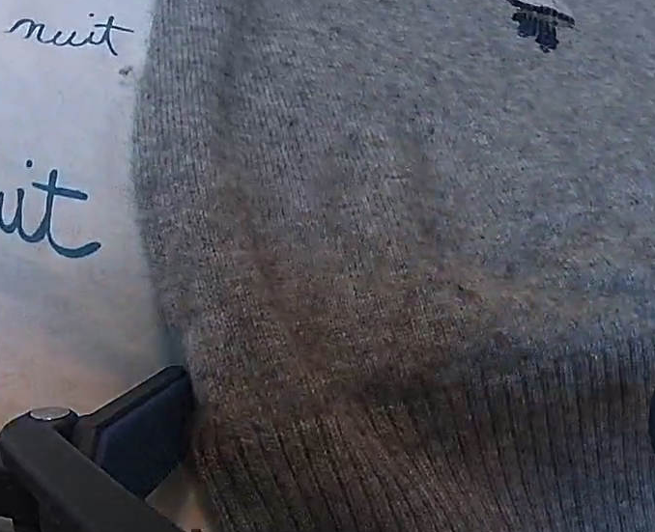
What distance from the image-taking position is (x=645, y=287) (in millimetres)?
182

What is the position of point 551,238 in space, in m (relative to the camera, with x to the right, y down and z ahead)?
(0.059, -0.007, 0.186)

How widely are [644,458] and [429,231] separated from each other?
0.079m

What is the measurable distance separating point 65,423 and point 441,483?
0.082m

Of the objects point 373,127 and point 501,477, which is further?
point 373,127

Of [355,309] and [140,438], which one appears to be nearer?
[140,438]

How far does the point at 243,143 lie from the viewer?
0.179 m

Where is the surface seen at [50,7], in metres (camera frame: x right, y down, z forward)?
(-0.086, -0.076, 0.197)

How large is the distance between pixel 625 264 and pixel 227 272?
10.9cm

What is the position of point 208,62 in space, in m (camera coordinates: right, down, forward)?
(-0.032, -0.053, 0.183)

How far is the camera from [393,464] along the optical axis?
0.473 ft

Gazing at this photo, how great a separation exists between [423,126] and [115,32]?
95 millimetres

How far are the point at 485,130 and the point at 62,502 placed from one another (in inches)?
6.72

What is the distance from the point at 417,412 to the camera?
5.92 inches

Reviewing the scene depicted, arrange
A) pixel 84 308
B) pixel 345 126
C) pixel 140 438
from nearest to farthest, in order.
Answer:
pixel 140 438, pixel 84 308, pixel 345 126

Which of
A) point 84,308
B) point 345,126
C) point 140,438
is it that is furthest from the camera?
point 345,126

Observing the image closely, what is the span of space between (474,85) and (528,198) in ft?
0.189

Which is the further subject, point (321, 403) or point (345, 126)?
point (345, 126)

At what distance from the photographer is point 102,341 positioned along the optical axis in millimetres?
136

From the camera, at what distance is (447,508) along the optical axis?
14.5 centimetres

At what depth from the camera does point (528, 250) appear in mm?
181

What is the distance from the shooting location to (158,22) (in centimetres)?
18.9

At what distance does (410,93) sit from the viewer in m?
0.213
